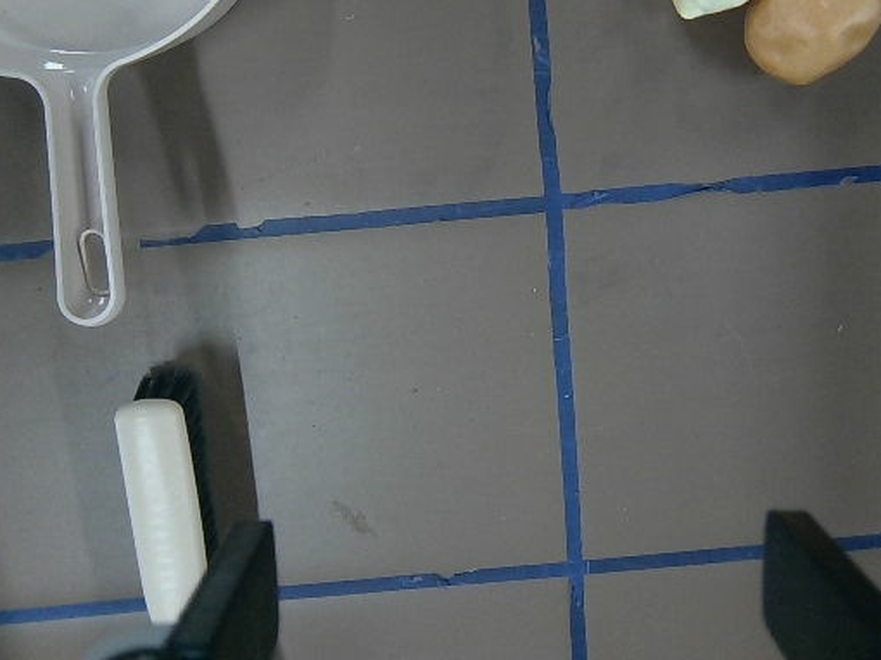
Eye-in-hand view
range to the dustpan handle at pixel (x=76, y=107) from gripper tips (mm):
351
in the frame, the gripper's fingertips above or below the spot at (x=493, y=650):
above
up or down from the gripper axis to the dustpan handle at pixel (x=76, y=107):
up
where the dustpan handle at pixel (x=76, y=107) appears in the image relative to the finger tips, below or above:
above
